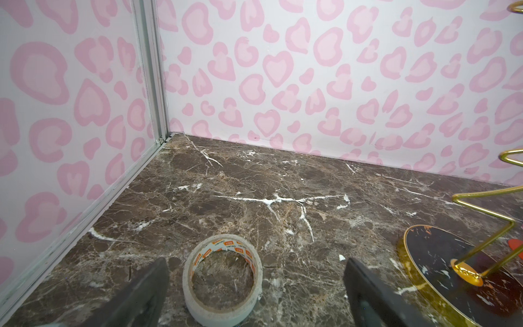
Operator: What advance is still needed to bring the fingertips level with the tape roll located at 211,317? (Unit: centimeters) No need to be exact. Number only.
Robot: 4
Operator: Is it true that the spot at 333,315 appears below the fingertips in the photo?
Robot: yes
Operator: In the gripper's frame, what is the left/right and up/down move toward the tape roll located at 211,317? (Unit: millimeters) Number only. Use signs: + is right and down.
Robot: [-41, 121]
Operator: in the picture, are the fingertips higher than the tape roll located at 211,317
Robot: yes
